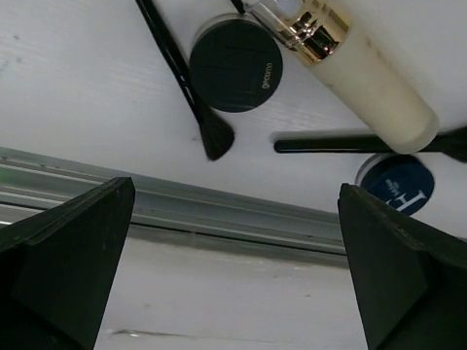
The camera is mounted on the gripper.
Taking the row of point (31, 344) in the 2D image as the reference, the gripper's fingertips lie above it.
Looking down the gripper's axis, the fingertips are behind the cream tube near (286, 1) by 130mm.
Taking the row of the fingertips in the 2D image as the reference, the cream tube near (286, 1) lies above it.
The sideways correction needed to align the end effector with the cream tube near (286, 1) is 27mm right.
